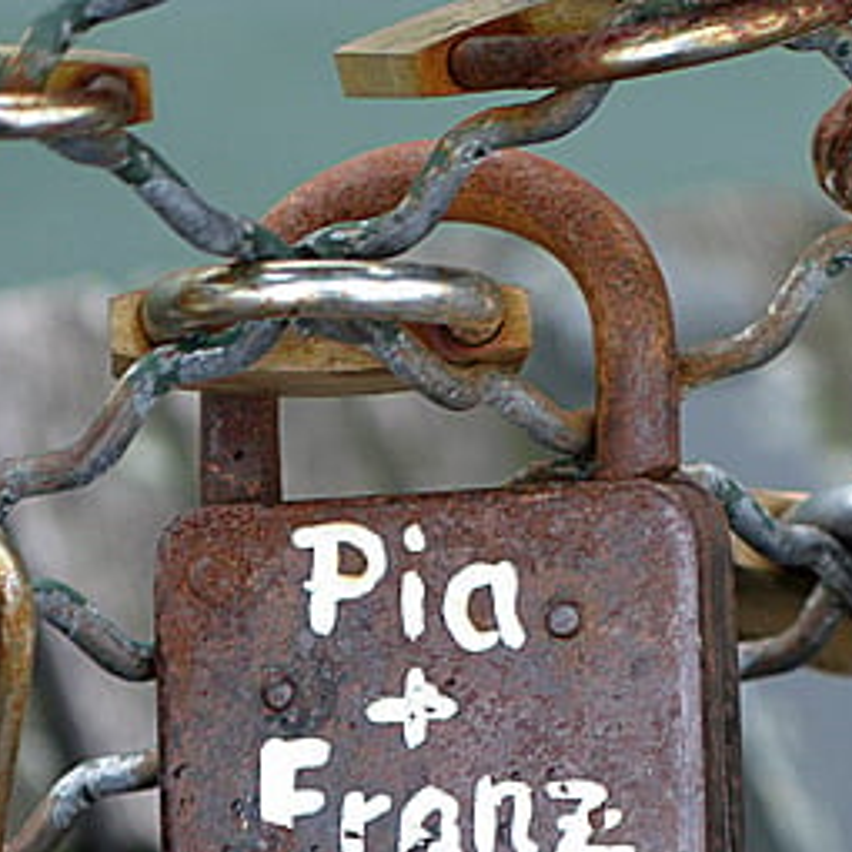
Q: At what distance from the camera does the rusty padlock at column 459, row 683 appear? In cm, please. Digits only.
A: 39.0
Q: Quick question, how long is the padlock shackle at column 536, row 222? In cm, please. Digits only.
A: 5.1
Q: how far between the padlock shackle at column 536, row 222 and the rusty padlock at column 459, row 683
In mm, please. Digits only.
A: 52
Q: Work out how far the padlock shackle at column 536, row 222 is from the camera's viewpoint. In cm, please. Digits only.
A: 40.4
